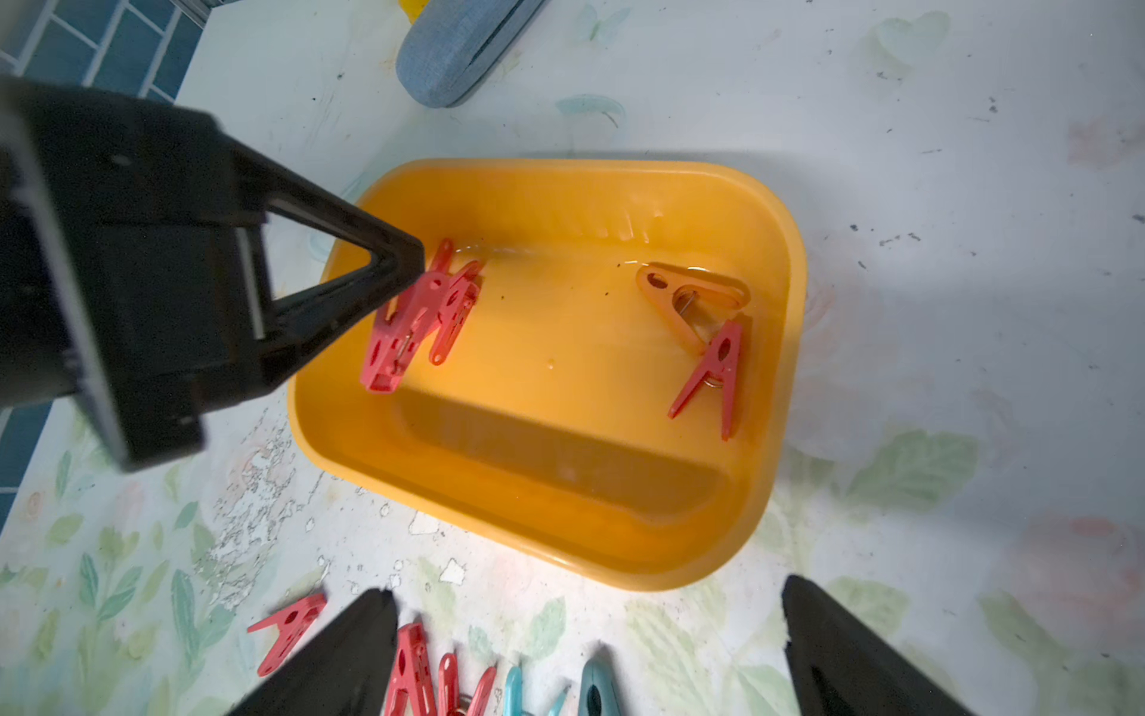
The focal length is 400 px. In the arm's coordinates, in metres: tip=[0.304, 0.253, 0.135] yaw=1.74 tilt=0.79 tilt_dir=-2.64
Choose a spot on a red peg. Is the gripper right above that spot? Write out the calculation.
Red peg: at (411, 682)
Spot straight below the gripper: (631, 560)
Error right in the picture: about -0.135 m
Error up in the picture: about -0.071 m
Picture right, in the arm's axes = (cos(yaw), sin(yaw)) = (cos(1.74), sin(1.74)) = (-0.168, 0.986)
Picture up, in the arm's axes = (-sin(yaw), cos(yaw)) = (-0.986, -0.168)
Move = error right * picture right + error up * picture up = -0.135 * (-0.168, 0.986) + (-0.071) * (-0.986, -0.168) = (0.093, -0.121) m
Goal = tip + move = (0.304, 0.253) + (0.093, -0.121) = (0.397, 0.132) m
Distance to move = sqrt(0.093^2 + (-0.121)^2) = 0.153 m
Lined up (within 0.02 m)? 0.153 >= 0.02, so no
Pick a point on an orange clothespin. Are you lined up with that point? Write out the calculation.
Orange clothespin: at (670, 287)
Spot straight below the gripper: (631, 560)
Error right in the picture: about 0.016 m
Error up in the picture: about 0.125 m
Picture right, in the arm's axes = (cos(yaw), sin(yaw)) = (cos(1.74), sin(1.74)) = (-0.168, 0.986)
Picture up, in the arm's axes = (-sin(yaw), cos(yaw)) = (-0.986, -0.168)
Move = error right * picture right + error up * picture up = 0.016 * (-0.168, 0.986) + 0.125 * (-0.986, -0.168) = (-0.126, -0.005) m
Goal = tip + move = (0.304, 0.253) + (-0.126, -0.005) = (0.178, 0.248) m
Distance to move = sqrt((-0.126)^2 + (-0.005)^2) = 0.126 m
Lined up (within 0.02 m)? 0.126 >= 0.02, so no
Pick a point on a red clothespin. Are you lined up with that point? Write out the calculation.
Red clothespin: at (296, 617)
Spot straight below the gripper: (631, 560)
Error right in the picture: about -0.235 m
Error up in the picture: about -0.052 m
Picture right, in the arm's axes = (cos(yaw), sin(yaw)) = (cos(1.74), sin(1.74)) = (-0.168, 0.986)
Picture up, in the arm's axes = (-sin(yaw), cos(yaw)) = (-0.986, -0.168)
Move = error right * picture right + error up * picture up = -0.235 * (-0.168, 0.986) + (-0.052) * (-0.986, -0.168) = (0.091, -0.223) m
Goal = tip + move = (0.304, 0.253) + (0.091, -0.223) = (0.395, 0.030) m
Distance to move = sqrt(0.091^2 + (-0.223)^2) = 0.241 m
Lined up (within 0.02 m)? 0.241 >= 0.02, so no
